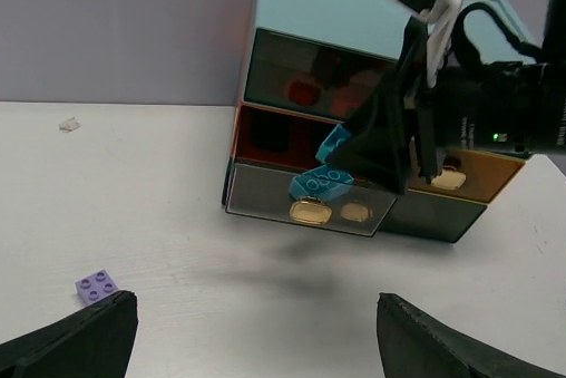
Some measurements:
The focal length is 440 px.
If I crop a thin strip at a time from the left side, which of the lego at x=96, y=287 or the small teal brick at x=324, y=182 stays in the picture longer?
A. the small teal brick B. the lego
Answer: A
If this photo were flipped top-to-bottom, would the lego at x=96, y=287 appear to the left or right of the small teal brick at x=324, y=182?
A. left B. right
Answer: A
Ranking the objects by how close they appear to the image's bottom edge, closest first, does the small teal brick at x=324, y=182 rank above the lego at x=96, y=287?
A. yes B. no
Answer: B
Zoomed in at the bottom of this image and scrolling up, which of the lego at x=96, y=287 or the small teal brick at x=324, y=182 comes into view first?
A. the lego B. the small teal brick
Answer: A
